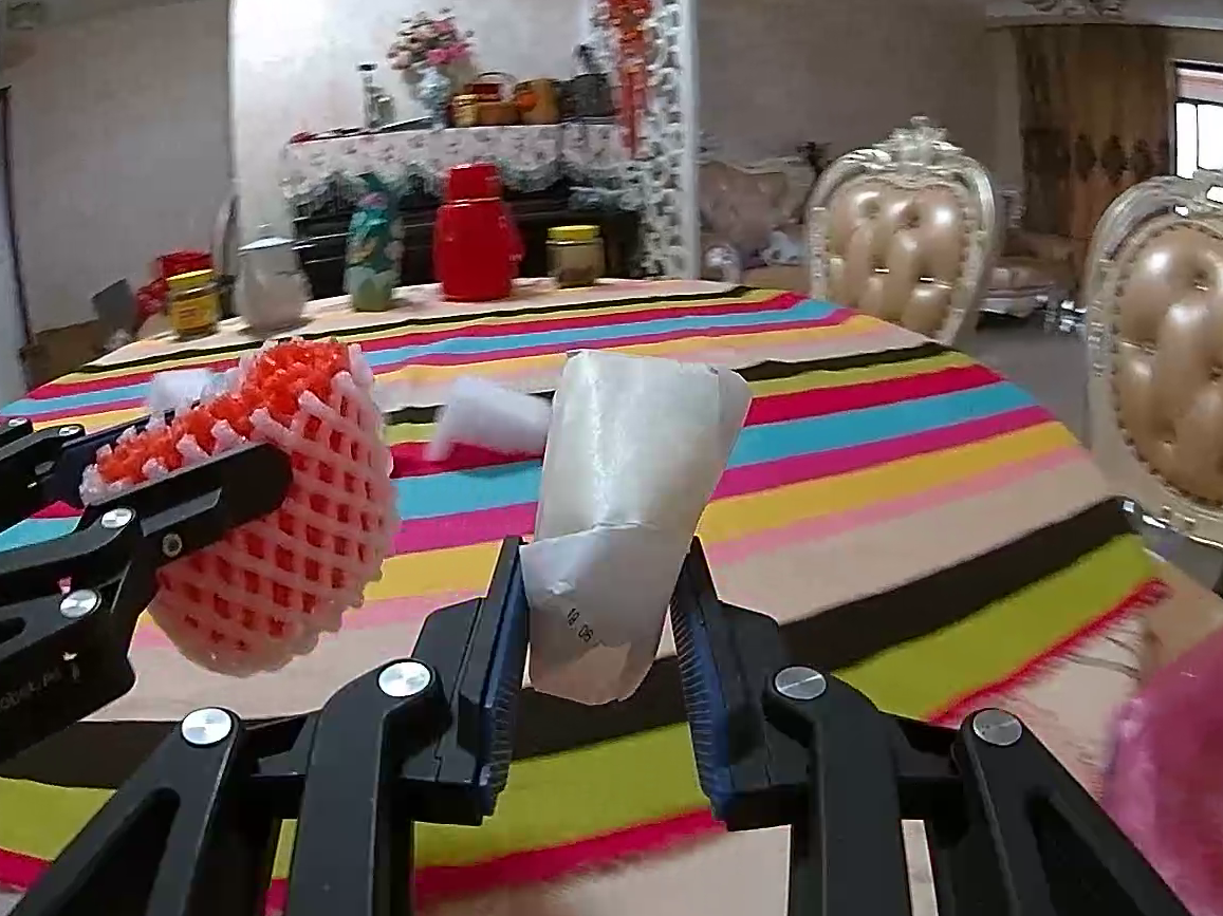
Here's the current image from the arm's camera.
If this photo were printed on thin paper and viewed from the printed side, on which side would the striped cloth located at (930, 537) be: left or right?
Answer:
Right
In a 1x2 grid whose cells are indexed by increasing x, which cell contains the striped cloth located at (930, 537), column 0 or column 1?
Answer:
Column 1
